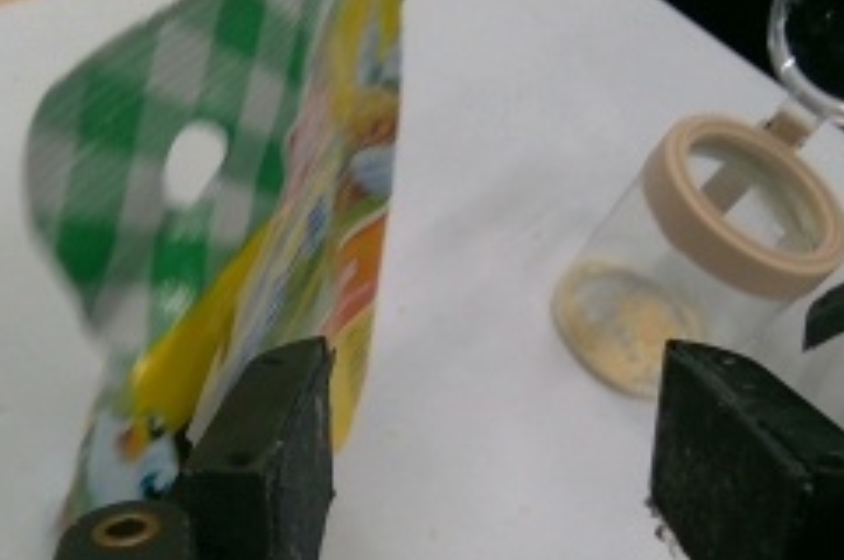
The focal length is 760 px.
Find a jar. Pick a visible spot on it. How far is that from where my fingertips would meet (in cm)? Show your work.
Where the fingertips would meet: pixel (488, 402), depth ≈ 11.2 cm
Jar: pixel (702, 253), depth ≈ 26.7 cm
Forward = object depth − fingertip depth = 26.7 − 11.2 = 15.5 cm
Right of the fingertips ≈ 8.9 cm
Down from the fingertips ≈ -5.0 cm
Distance = √(forward² + right² + down²) = √(15.5² + 8.9² + (-5.0)²) = 18.6 cm
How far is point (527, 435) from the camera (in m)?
0.305
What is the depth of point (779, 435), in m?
0.079
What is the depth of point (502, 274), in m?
0.346
